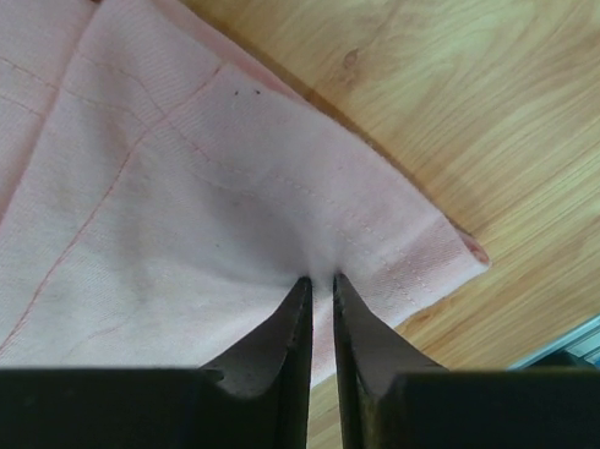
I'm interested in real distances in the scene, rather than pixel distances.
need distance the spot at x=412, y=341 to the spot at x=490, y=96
11.9 centimetres
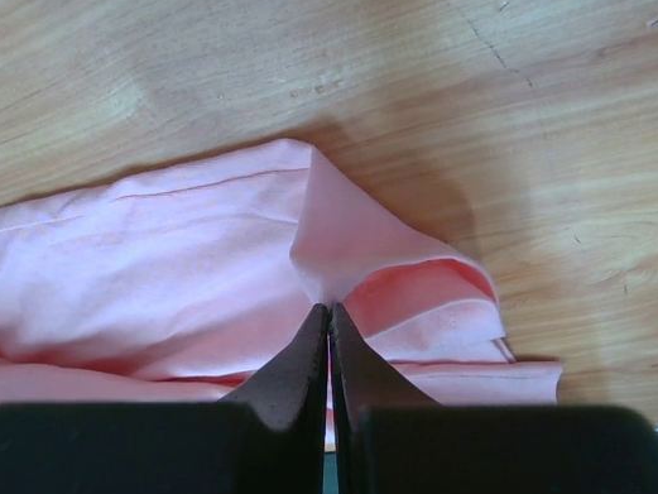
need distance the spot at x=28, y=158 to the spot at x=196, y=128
7.5 centimetres
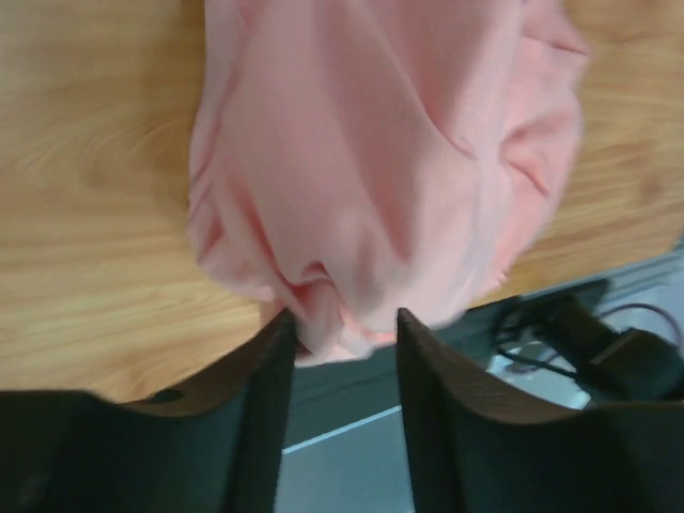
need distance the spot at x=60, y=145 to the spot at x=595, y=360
47.1 centimetres
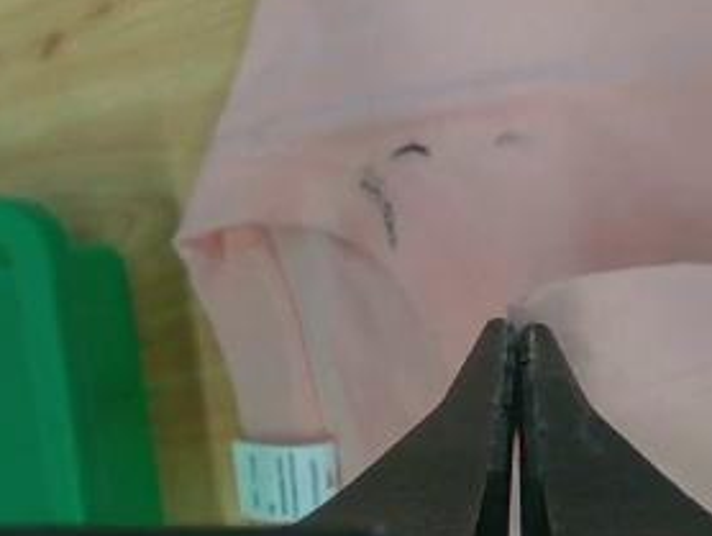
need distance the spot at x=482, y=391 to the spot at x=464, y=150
19.3 centimetres
